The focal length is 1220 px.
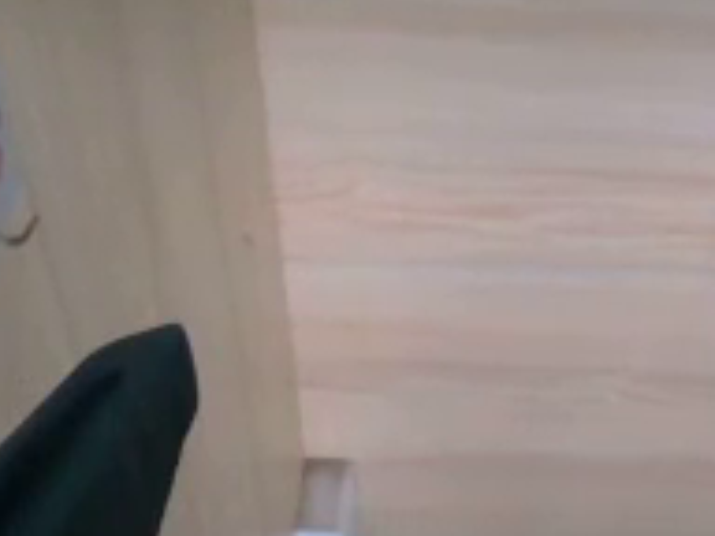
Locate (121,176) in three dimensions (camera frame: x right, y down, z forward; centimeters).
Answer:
(-9.1, -3.4, 54.1)

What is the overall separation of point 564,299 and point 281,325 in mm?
212

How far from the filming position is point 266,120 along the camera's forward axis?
0.885m

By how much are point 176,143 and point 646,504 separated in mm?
641

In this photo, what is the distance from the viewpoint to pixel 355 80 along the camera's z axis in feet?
2.823

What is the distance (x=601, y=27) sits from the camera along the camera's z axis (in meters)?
0.822

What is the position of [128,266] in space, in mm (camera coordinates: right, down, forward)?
(-90, 2, 551)

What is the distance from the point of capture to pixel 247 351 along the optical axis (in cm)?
82.5

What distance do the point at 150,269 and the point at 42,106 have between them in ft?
0.467

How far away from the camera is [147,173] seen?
582 mm

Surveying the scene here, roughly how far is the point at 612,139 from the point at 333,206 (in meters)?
0.203

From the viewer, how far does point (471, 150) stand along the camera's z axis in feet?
2.912

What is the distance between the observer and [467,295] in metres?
0.971

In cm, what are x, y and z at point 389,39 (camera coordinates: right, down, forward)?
(2.5, -14.2, 84.1)

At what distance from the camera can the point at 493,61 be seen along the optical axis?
0.844 meters

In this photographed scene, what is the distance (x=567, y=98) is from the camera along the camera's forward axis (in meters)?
0.856

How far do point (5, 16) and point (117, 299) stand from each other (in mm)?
139
